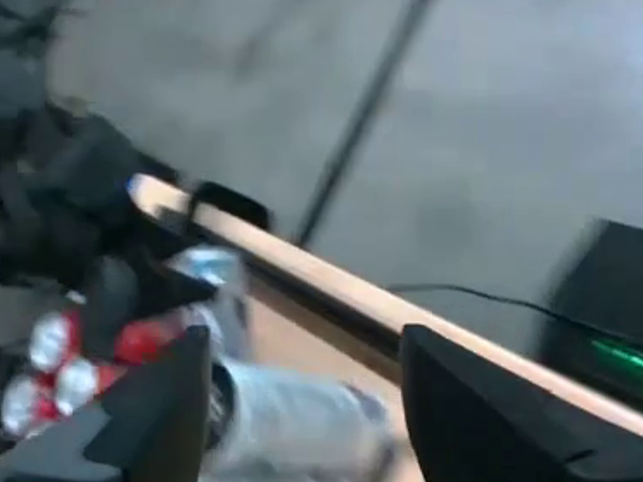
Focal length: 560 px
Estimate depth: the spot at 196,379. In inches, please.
3.3in

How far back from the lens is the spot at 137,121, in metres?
2.598m

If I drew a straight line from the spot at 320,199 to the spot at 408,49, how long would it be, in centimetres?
50.1cm

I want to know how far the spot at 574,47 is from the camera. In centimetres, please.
137.1cm

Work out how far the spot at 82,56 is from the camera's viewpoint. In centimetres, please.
328.5cm

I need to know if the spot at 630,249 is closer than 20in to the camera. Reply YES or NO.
NO

